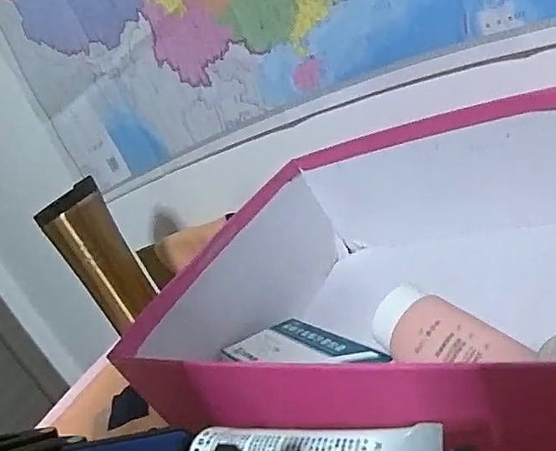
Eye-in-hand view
Find the depth of the spot at (241, 119). Give it in m. Tell me briefly.

Close to 0.558m.

Find the depth of the spot at (188, 106). Give it in m. Tell me briefly.

Close to 0.596m.

Find the depth of the spot at (163, 303). Give it in m. Tell me briefly.

Close to 0.346m.

Find the depth of the spot at (531, 77). Give it in m. Tell me briefly.

Close to 0.357m.

Find the depth of the spot at (536, 172). Give it in m. Tell me briefly.

Close to 0.337m.

Find the depth of the spot at (79, 168). Give it in m. Tell me briefly.

Close to 0.820m.

What is the depth value of the spot at (515, 320) in m? Tell me briefly.

Roughly 0.291m from the viewpoint.

If you stretched a string from the spot at (241, 119) straight to the spot at (188, 106), how long would it be in m? Answer in a sentence.

The distance is about 0.080m.

